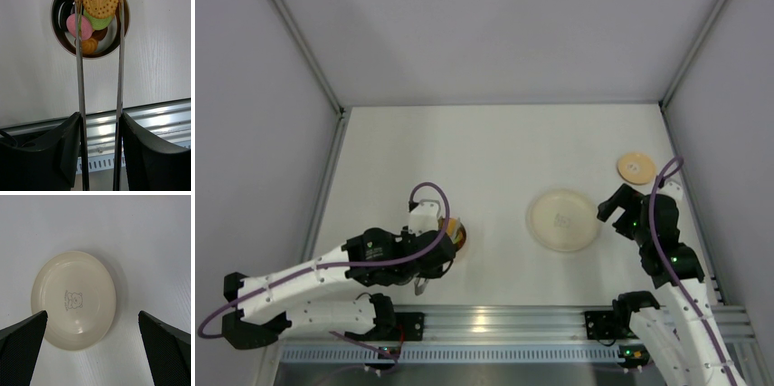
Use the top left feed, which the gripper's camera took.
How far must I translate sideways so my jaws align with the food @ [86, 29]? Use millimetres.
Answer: 23 millimetres left
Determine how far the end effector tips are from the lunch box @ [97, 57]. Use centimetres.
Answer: about 15.7 centimetres
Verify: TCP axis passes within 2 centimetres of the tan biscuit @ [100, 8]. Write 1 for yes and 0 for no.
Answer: 0
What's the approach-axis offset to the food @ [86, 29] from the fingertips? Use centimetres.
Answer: about 15.1 centimetres
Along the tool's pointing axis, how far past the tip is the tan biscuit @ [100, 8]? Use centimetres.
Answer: about 15.4 centimetres
